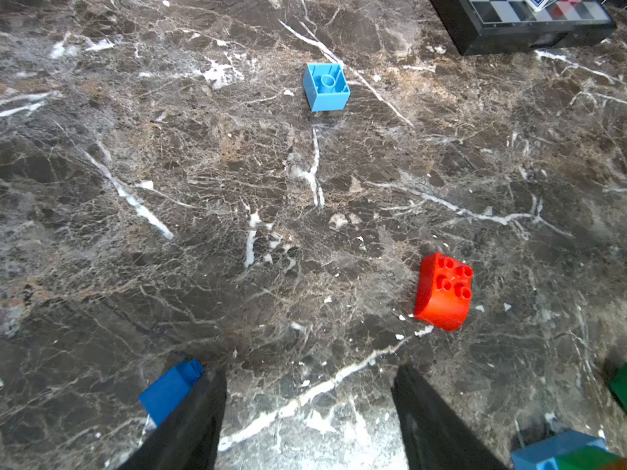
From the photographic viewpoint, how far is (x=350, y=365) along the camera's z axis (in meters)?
0.186

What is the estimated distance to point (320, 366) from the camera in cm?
18.1

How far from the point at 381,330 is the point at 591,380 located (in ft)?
0.642

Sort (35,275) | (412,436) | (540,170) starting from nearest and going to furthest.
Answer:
(412,436)
(35,275)
(540,170)

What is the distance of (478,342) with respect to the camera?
8.53 inches

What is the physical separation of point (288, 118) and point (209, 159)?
0.257ft

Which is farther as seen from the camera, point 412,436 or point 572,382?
point 572,382

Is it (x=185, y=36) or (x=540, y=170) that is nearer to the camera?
(x=185, y=36)

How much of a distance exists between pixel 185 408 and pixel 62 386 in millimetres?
129

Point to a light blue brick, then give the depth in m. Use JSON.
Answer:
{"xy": [326, 86], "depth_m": 0.225}

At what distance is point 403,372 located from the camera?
9.2 cm

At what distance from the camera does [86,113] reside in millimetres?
188

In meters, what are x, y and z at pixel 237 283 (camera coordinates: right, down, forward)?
(-0.053, 0.031, 0.182)

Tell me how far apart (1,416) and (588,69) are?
2.265ft

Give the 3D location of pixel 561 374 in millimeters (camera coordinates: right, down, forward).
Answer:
(206, 108, 228)

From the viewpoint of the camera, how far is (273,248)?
19.5cm

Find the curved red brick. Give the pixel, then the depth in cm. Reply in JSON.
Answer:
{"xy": [444, 290], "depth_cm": 19.5}

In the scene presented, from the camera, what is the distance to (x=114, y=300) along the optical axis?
160 millimetres

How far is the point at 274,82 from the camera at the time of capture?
239 mm
